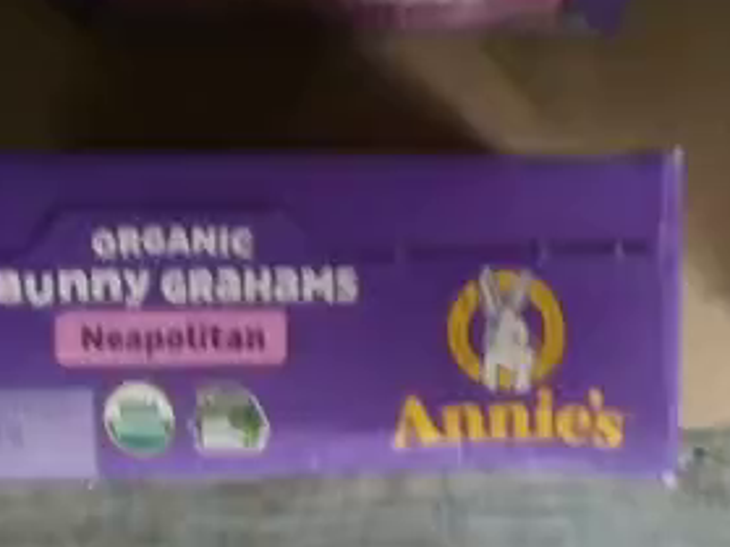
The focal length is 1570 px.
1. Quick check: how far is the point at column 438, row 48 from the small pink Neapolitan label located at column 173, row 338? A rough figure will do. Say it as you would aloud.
Twenty-two centimetres.
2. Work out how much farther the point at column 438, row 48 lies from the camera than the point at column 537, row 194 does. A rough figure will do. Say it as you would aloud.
Twenty centimetres.
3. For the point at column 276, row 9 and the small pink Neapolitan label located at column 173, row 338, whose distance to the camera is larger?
The point at column 276, row 9.
